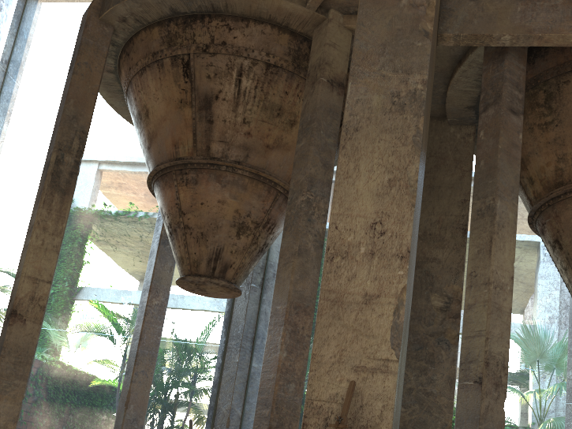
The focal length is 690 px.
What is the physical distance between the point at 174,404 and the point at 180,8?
34.1 metres

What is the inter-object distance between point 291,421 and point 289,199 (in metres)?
2.30

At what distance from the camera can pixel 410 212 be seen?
17.0 feet

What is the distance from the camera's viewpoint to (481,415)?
582cm

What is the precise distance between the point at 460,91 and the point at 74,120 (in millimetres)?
4560

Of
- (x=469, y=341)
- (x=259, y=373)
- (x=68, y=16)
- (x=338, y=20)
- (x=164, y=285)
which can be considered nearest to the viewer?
(x=469, y=341)

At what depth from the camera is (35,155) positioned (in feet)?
83.9

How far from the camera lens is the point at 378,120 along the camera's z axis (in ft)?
18.3

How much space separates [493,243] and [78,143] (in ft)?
15.1

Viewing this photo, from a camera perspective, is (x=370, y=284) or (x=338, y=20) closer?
(x=370, y=284)

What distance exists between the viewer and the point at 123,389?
973cm

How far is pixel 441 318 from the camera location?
837 cm

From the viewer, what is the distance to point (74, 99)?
805 cm

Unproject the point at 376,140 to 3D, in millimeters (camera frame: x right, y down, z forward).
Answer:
(703, -561, 5497)

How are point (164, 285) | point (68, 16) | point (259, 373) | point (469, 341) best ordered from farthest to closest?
1. point (259, 373)
2. point (68, 16)
3. point (164, 285)
4. point (469, 341)

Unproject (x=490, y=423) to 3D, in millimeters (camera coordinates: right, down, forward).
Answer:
(1785, 1809, 5847)

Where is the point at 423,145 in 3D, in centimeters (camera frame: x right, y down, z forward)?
(112, -56, 580)

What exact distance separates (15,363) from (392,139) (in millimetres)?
4365

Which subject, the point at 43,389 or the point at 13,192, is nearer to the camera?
the point at 13,192

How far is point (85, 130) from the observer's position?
8.02m

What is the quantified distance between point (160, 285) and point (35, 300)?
3150 mm

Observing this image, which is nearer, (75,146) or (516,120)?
(516,120)

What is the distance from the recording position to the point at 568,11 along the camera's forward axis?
6675 millimetres
